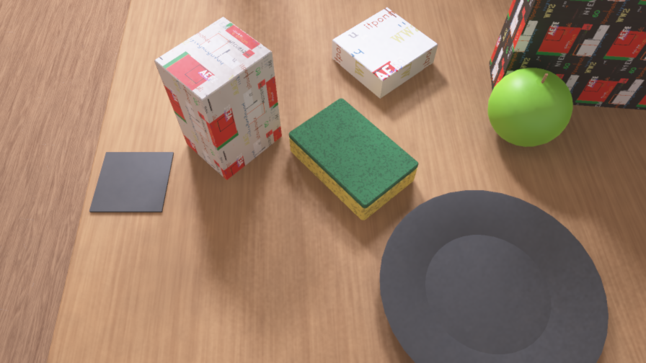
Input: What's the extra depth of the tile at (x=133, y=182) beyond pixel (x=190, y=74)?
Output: From the viewpoint, the tile at (x=133, y=182) is farther than pixel (x=190, y=74) by approximately 0.080 meters.
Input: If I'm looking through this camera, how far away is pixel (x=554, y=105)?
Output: Pixel (x=554, y=105) has a depth from the camera of 0.444 meters.
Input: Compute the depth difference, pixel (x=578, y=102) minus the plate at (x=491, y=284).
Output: How much farther pixel (x=578, y=102) is than the plate at (x=491, y=284) from the camera: 0.104 meters.
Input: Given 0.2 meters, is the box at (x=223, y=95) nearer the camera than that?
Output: no
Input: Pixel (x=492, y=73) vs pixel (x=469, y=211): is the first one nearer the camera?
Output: no
